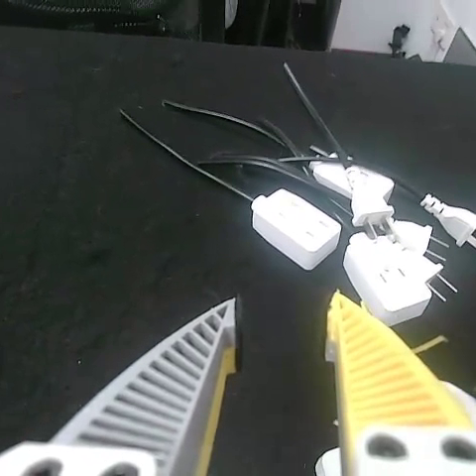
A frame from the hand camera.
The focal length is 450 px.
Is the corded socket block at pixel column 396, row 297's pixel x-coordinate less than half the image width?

No.

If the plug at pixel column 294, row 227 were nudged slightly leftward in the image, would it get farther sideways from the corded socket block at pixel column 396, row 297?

Yes.

